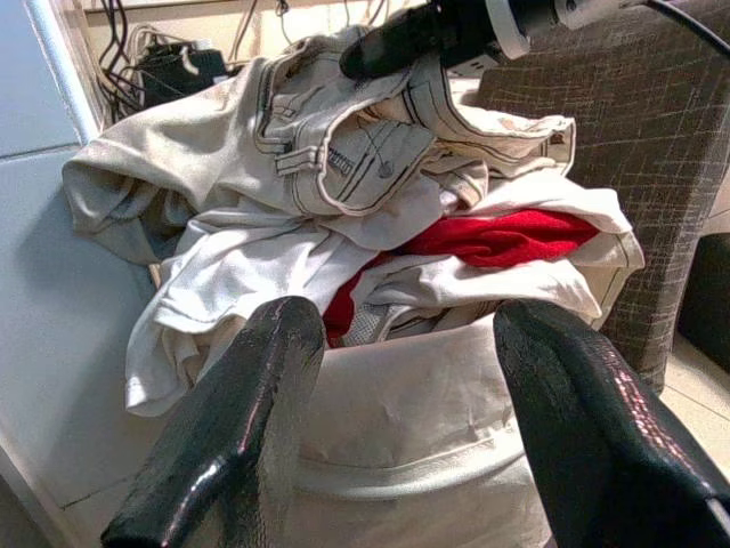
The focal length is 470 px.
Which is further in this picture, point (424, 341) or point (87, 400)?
point (87, 400)

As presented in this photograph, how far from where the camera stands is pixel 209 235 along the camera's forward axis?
30.9cm

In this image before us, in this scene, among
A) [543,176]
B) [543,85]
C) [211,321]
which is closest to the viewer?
[211,321]

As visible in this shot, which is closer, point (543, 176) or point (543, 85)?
point (543, 176)

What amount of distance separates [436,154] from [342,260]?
103mm

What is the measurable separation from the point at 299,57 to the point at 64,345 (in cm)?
29.0

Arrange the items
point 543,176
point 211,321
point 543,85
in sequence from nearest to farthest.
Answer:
point 211,321 → point 543,176 → point 543,85

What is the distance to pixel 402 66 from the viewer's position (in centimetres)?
30.0

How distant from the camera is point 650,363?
1.584ft

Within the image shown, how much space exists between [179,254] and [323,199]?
0.114 m

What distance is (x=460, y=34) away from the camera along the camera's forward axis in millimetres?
272

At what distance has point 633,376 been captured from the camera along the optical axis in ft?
0.221

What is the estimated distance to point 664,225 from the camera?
447 mm

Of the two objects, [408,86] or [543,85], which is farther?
[543,85]

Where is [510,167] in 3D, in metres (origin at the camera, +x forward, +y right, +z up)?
(0.361, 0.110, 0.082)

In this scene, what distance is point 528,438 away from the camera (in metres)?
0.084

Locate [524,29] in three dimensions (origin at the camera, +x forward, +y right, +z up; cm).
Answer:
(25.7, 8.6, 13.6)

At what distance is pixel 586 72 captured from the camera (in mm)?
525

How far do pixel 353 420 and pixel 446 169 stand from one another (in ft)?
0.607

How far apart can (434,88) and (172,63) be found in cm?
66.4

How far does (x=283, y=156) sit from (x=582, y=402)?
11.06 inches

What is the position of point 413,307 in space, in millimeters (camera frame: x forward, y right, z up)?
(317, 30, -24)

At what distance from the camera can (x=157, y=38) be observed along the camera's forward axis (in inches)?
34.62
